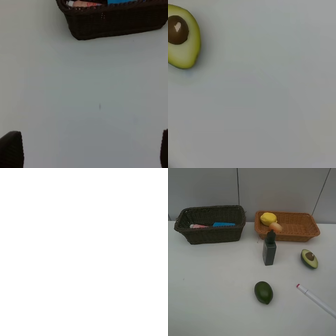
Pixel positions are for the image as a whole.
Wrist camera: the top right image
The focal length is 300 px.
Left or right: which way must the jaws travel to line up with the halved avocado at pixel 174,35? left
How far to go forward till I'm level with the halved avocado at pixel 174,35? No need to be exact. 253 mm
